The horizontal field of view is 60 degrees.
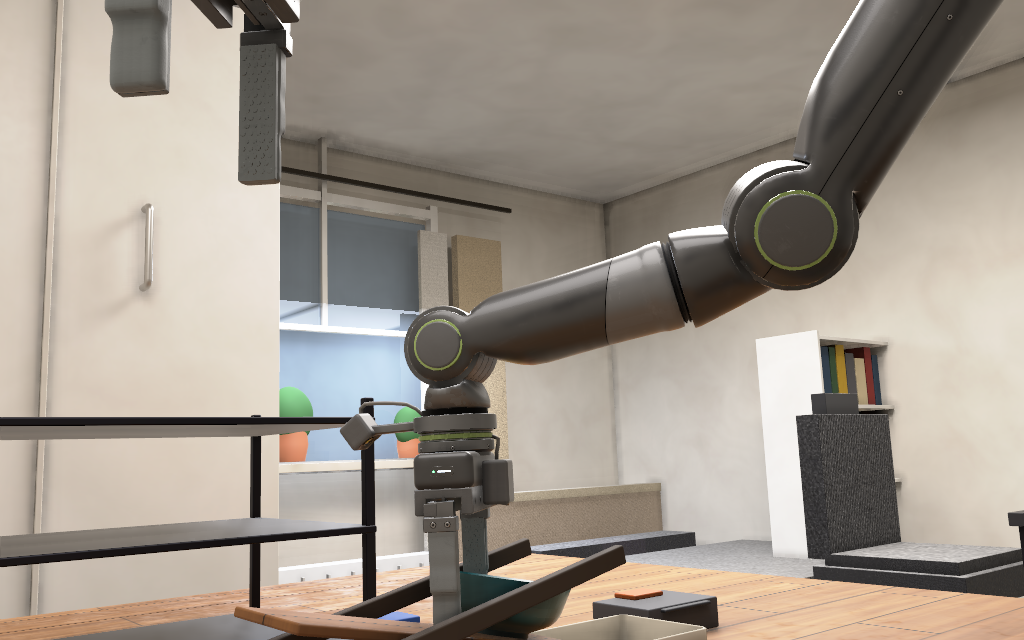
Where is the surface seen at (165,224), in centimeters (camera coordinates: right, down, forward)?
(-75.3, -20.8, 192.3)

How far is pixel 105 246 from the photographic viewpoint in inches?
72.39

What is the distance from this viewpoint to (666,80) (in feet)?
13.702

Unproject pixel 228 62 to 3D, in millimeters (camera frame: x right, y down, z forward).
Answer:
(-663, -602, 2070)

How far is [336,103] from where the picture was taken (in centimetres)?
429.5

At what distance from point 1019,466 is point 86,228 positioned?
3.906 metres

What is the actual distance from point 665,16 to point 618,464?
10.522 ft

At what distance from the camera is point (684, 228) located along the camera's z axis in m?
5.596

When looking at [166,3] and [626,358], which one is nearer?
[166,3]

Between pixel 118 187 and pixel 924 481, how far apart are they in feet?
12.731

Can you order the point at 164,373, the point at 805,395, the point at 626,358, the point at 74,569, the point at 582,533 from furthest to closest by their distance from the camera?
the point at 626,358, the point at 582,533, the point at 805,395, the point at 164,373, the point at 74,569

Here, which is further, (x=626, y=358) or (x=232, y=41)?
(x=626, y=358)

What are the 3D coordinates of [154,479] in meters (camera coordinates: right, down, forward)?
(-0.740, 0.330, 1.832)

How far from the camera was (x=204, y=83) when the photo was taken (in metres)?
2.026

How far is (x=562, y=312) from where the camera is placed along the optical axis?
70.0 centimetres

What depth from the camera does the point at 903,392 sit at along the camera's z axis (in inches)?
173.60

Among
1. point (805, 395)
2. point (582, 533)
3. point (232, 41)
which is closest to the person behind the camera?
point (232, 41)

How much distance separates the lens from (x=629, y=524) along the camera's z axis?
5394 millimetres

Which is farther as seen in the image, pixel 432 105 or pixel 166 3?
pixel 432 105

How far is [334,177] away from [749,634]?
158.33 inches

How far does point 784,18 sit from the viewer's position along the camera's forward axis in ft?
11.870

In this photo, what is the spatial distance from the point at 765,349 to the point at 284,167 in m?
2.567

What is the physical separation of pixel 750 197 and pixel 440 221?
15.429 ft
